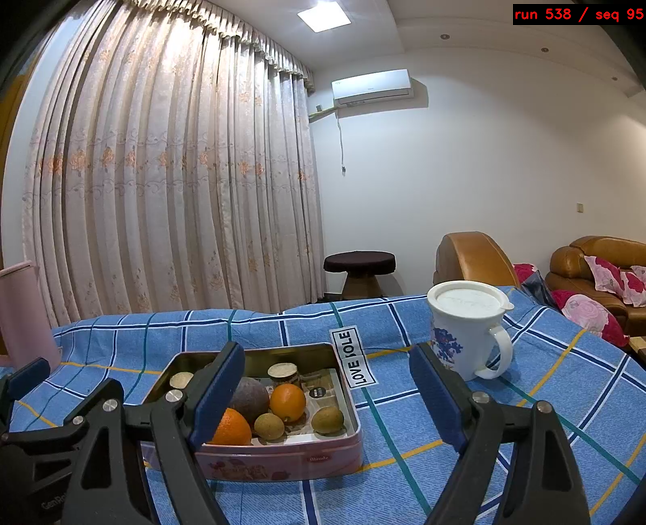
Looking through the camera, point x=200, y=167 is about 46.1 inches away.
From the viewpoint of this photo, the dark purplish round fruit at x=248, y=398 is 8.0 inches away.
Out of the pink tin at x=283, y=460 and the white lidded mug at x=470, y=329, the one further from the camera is the white lidded mug.
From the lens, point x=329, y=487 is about 5.5 inches away.
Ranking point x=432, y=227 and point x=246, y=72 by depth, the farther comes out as point x=432, y=227.
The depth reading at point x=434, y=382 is 3.2 inches.
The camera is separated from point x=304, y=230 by 89.4 inches.
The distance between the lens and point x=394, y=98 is 76.9 inches.
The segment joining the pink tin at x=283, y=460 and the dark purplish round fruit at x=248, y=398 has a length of 3.1 inches.
